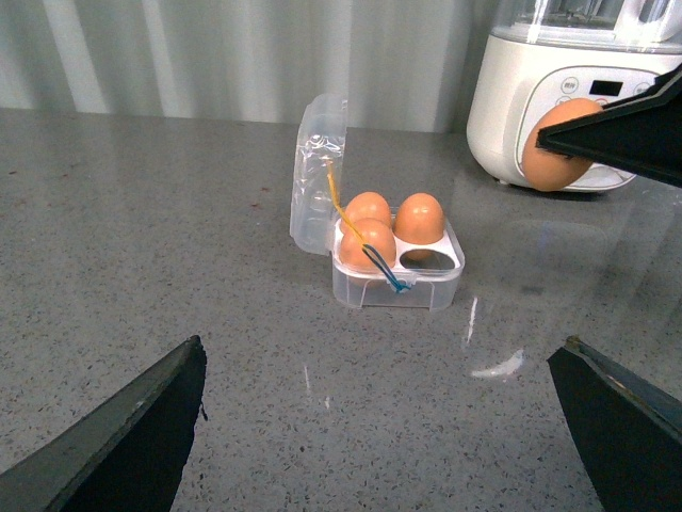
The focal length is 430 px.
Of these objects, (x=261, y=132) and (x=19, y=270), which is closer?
(x=19, y=270)

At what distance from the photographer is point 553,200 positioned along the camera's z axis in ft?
1.731

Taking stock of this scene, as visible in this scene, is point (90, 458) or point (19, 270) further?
point (19, 270)

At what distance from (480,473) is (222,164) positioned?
48.6cm

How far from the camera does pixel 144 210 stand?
44.9 cm

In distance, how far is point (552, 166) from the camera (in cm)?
23.2

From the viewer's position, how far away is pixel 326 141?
0.275 meters

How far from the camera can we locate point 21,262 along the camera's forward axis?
1.173 feet

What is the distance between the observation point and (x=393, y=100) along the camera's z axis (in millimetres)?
734

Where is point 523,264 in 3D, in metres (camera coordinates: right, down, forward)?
(0.172, 0.001, 0.397)

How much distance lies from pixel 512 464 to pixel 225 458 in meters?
0.152

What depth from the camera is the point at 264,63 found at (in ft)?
2.324

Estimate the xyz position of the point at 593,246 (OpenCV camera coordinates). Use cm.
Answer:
(25.9, -1.6, 43.2)

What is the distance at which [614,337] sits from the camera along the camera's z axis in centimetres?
31.6

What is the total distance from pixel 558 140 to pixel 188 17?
2.178ft

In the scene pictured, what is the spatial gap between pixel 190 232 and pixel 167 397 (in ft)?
1.171

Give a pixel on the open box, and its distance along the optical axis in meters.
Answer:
(391, 293), 0.319 meters

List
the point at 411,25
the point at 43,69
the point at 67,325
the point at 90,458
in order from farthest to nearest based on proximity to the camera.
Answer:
the point at 43,69 → the point at 411,25 → the point at 67,325 → the point at 90,458
